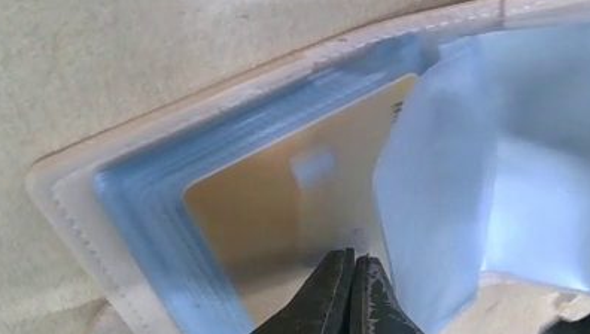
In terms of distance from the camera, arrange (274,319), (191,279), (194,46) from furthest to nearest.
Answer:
1. (191,279)
2. (194,46)
3. (274,319)

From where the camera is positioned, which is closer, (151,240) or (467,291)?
(151,240)

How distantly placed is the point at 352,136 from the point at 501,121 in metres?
0.040

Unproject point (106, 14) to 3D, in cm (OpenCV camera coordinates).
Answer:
(-3.1, -2.6, 11.4)

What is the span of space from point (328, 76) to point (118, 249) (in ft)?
0.185

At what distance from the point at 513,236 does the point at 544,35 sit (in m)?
0.058

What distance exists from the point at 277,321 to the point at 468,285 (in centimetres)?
9.2

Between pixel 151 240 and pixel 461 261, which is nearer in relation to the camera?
pixel 151 240

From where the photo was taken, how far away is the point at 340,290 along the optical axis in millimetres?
116

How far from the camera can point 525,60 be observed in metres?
0.139

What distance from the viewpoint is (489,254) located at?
0.173m

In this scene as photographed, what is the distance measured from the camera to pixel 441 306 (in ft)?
0.576

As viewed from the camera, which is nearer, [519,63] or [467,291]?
[519,63]

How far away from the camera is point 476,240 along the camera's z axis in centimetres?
16.7

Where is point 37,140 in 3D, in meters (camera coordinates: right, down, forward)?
(-0.046, -0.005, 0.124)

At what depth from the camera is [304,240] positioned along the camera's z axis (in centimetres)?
14.5

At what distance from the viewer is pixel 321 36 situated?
13.2cm

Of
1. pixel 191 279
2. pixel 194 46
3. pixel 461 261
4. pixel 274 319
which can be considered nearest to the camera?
pixel 274 319

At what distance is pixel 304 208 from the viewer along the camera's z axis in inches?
5.48

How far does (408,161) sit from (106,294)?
73 mm

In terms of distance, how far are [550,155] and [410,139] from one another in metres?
0.040

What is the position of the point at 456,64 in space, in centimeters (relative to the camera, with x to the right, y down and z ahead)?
(3.5, -2.2, 13.5)

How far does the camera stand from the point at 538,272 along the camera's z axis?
0.176 m
